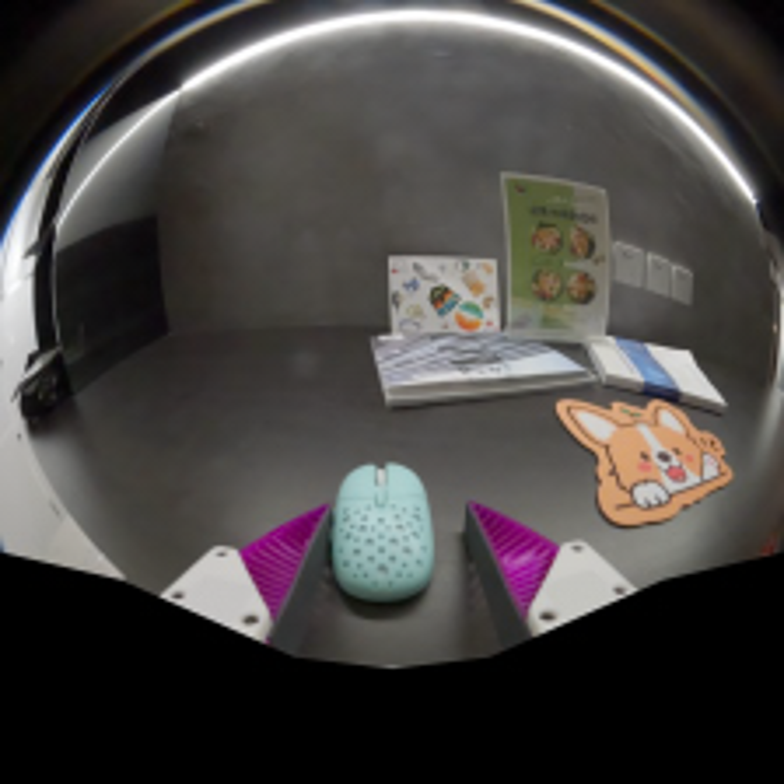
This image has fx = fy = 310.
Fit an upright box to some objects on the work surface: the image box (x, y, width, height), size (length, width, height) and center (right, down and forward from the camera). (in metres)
mint green computer mouse: [332, 462, 102, 140], [0.071, 0.050, 0.047], [-0.004, 0.083, 0.156] m

